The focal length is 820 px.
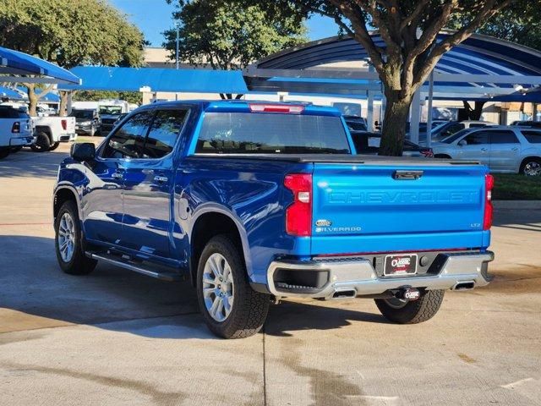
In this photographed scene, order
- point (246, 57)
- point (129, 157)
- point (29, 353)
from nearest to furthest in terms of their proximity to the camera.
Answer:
point (29, 353) → point (129, 157) → point (246, 57)

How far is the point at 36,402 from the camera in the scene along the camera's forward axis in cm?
514

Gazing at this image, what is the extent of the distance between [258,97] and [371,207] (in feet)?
134

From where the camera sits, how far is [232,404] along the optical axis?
516 cm

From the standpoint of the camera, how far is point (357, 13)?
1725cm

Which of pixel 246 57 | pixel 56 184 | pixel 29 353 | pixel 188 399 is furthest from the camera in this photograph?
pixel 246 57

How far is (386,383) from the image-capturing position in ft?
18.5

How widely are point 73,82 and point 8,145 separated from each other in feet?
33.3

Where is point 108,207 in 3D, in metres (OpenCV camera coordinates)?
(-1.66, 0.05, 8.37)

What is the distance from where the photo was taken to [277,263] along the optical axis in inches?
230

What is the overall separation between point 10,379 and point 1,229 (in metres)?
7.26

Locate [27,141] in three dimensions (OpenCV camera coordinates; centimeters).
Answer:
(-824, -208, 2773)

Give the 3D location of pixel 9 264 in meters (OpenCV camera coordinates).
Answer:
(-3.10, 0.73, 9.71)

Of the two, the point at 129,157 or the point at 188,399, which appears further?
the point at 129,157

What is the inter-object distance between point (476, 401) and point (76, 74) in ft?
133

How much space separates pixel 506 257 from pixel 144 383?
6872 millimetres

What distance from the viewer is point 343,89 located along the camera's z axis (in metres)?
31.8

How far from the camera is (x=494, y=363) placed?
620 cm

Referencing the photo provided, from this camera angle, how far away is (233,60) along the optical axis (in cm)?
5875

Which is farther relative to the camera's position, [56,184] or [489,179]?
[56,184]

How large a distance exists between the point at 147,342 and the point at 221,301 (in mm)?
679

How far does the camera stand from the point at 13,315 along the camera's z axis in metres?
7.36
